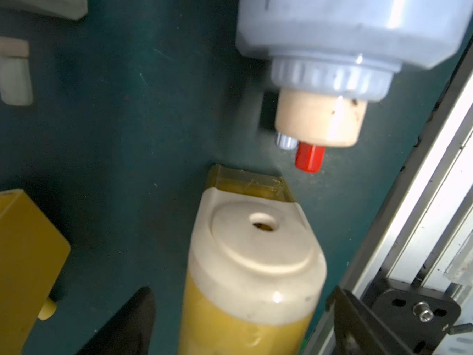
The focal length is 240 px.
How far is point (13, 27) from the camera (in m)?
0.114
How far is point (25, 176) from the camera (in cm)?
13.7
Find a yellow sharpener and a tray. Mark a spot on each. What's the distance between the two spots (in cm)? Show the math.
Yellow sharpener: pixel (250, 285), depth ≈ 6.4 cm
Tray: pixel (246, 182), depth ≈ 12.0 cm
Difference in the image plane ≈ 2.3 cm
Depth difference = 12.0 − 6.4 = 5.6 cm
Straight-line distance = √(difference in the image plane² + depth difference²) = √(2.3² + 5.6²) = 6.1 cm
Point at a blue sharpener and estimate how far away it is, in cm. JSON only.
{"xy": [349, 16], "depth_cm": 4.4}
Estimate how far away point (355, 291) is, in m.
0.176
